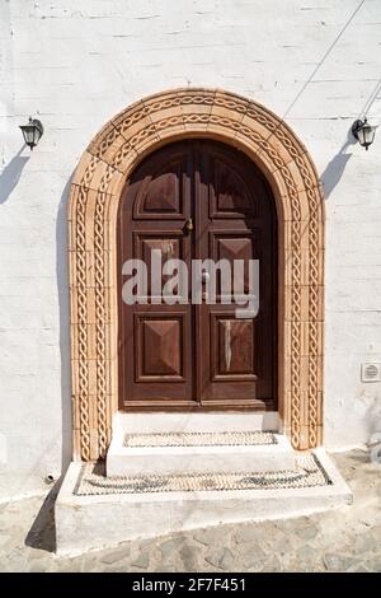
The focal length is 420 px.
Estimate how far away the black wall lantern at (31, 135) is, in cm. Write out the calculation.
Edge pixels: (20, 125), (36, 145)
Real span ~ 21.4 cm
Apparent span = sqrt((36 - 20)**2 + (145 - 125)**2) = 26 px
Depth = focal length * real span / apparent span = 420 * 21.4 / 26 = 345.7 cm
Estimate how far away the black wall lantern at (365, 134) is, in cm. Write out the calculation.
Edge pixels: (352, 125), (374, 141)
Real span ~ 22.3 cm
Apparent span = sqrt((374 - 352)**2 + (141 - 125)**2) = 27 px
Depth = focal length * real span / apparent span = 420 * 22.3 / 27 = 346.9 cm
